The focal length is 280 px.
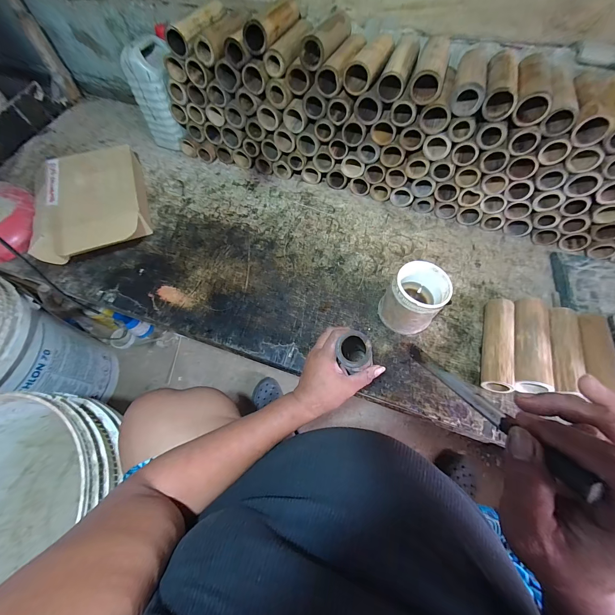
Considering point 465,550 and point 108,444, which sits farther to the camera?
point 108,444

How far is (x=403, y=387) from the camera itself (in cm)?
52.4

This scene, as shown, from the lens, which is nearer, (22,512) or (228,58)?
(228,58)

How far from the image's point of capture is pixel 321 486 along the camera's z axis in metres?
0.305

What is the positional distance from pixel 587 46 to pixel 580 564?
894 mm

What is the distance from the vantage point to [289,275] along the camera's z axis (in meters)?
0.649

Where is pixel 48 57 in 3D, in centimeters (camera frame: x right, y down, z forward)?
(-78.1, -75.4, 85.3)

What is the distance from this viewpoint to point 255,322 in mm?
596

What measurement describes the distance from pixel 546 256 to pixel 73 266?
3.730 feet

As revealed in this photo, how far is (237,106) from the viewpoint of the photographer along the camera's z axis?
68.8 cm

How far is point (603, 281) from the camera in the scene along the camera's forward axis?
647 mm

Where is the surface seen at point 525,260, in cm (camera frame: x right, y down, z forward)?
(52.3, -11.2, 68.1)

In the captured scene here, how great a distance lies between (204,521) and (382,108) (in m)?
0.742

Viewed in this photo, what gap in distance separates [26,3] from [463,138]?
1.273 meters

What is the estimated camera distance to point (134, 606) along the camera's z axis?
0.199 metres

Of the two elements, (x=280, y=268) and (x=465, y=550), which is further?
(x=280, y=268)

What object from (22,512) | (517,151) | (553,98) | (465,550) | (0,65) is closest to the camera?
(465,550)

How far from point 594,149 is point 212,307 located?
2.610ft

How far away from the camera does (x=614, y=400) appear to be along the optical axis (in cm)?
20.2

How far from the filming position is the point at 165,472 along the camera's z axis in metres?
0.339

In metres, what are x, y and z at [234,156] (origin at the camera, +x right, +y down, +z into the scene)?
(-0.208, -0.428, 0.806)

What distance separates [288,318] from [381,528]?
39.5cm

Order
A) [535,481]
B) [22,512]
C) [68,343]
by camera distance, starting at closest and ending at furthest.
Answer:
[535,481], [22,512], [68,343]
